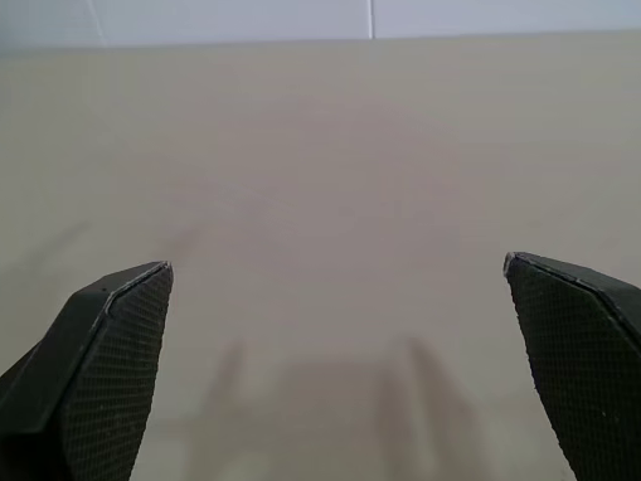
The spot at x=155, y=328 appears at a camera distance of 9 cm.
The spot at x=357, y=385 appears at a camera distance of 19 cm.
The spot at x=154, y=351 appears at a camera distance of 9 cm.
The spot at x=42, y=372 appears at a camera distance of 6 cm.
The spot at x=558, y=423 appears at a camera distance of 9 cm.
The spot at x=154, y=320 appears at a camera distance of 9 cm.
